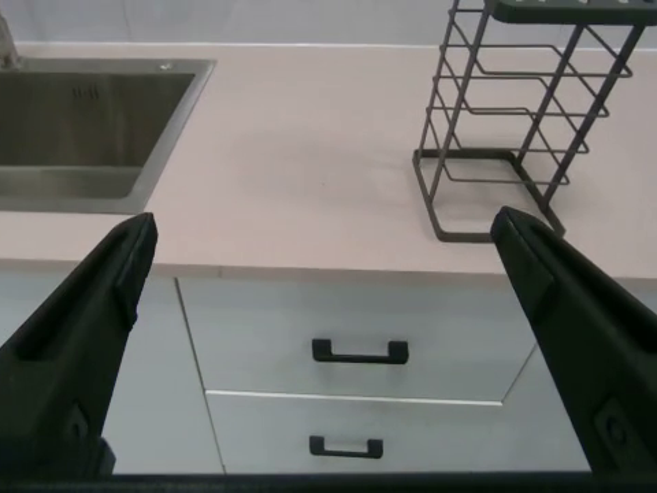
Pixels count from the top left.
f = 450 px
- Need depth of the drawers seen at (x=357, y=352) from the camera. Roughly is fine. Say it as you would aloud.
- forty-six centimetres
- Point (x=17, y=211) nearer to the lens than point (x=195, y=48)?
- yes
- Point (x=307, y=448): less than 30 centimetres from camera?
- no
